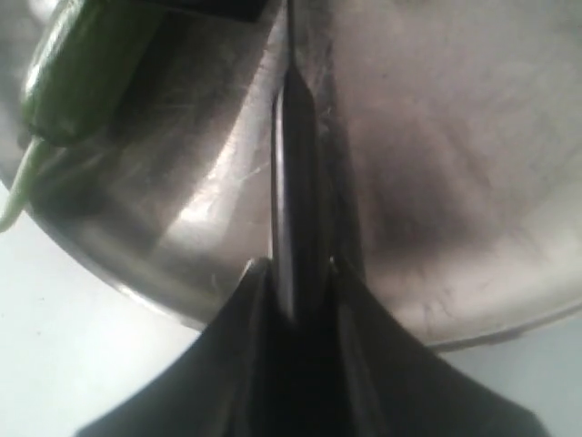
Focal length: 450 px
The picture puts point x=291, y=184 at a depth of 110 millimetres.
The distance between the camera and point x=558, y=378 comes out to 119 millimetres.
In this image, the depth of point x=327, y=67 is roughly 131 millimetres.
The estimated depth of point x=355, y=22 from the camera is 129 millimetres.
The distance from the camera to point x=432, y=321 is 125 millimetres.
